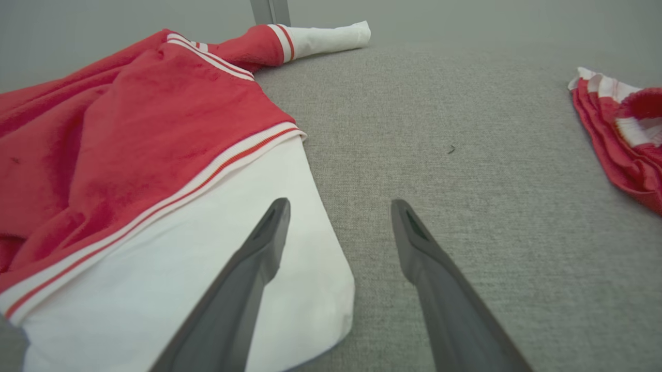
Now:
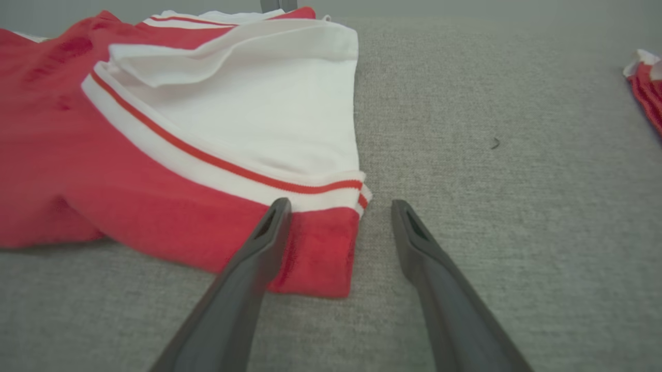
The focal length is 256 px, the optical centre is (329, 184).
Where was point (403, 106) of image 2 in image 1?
[380, 122]
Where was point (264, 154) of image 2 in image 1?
[270, 163]
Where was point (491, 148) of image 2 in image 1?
[448, 153]
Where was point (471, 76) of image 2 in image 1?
[437, 96]
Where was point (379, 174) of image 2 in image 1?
[360, 175]
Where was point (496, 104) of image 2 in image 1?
[455, 118]
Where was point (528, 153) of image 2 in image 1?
[478, 156]
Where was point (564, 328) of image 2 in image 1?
[496, 280]
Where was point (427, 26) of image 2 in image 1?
[403, 54]
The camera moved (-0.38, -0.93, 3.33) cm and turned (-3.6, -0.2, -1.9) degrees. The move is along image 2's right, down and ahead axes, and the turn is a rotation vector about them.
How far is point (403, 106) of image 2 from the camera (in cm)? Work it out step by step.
Match in image 1: (380, 122)
Lens distortion: small
Without the rotation = (380, 122) rotated by (3.6, 0.2, 1.9) degrees = (384, 106)
Disparity in x = 384 − 403 = -19 px
Pixels from centre = 384 − 329 = 55 px
Depth = (focal length × move right − pixels from centre × move ahead) / disparity = (256 × (-0.38) − 55 × 3.33) / (-19) = (-97.28 − 183.15) / (-19) = -280.43 / (-19) = 14.8 cm
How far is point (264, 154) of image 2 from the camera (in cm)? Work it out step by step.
Match in image 1: (270, 163)
Lens distortion: small
Without the rotation = (270, 163) rotated by (3.6, 0.2, 1.9) degrees = (272, 145)
Disparity in y = 145 − 154 = -9 px, too small to triangulate
Depth by eye ≈ 11.7 cm
